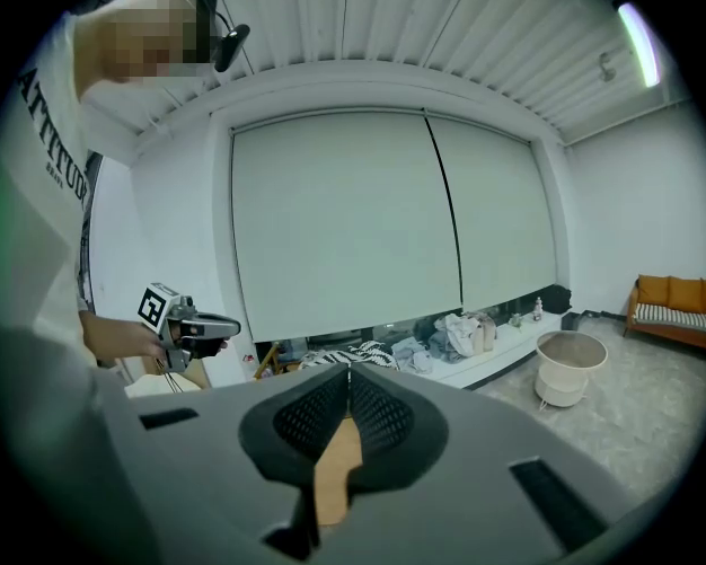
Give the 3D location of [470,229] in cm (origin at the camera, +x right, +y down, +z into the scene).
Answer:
(101.8, -45.7, 128.2)

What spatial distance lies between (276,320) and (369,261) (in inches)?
32.23

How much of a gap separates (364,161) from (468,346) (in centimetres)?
162.8

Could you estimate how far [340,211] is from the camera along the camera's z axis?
1.18 meters

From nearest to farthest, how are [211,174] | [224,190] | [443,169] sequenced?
[211,174] < [224,190] < [443,169]

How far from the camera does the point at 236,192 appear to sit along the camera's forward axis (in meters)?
1.10

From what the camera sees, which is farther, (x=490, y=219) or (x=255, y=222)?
(x=490, y=219)

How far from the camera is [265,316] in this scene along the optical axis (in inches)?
47.35

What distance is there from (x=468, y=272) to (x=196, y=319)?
166.6 cm

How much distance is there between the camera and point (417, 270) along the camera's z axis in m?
1.27

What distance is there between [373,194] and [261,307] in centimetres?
119.3

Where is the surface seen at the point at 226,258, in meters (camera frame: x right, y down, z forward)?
(-0.895, -0.166, 1.047)

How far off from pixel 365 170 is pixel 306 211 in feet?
1.81

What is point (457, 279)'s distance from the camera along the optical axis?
1.30 m

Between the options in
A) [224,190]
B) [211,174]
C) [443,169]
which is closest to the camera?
[211,174]

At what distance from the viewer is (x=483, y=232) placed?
1296 millimetres

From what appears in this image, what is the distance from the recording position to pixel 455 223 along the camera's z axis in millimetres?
1267

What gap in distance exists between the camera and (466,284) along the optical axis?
51.84 inches

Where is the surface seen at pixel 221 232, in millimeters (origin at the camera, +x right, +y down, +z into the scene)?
(-925, -349, 1012)

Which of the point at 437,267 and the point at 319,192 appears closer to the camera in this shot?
the point at 319,192

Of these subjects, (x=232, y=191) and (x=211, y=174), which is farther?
(x=232, y=191)

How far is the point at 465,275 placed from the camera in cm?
130.9

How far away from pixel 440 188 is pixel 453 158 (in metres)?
0.39
